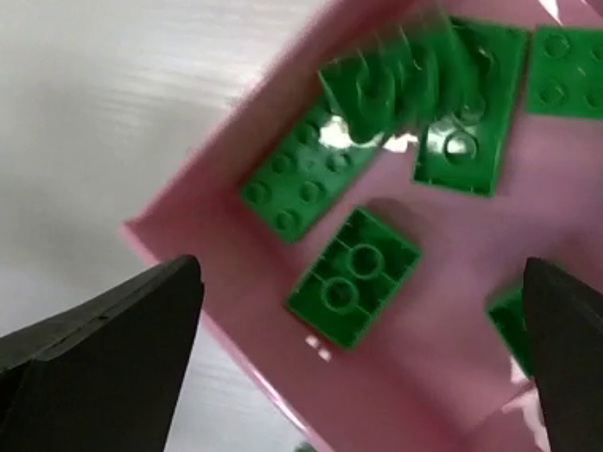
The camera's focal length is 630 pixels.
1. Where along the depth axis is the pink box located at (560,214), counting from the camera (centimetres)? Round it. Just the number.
23
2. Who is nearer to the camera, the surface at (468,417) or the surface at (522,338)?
surface at (522,338)
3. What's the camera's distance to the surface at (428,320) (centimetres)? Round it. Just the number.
25
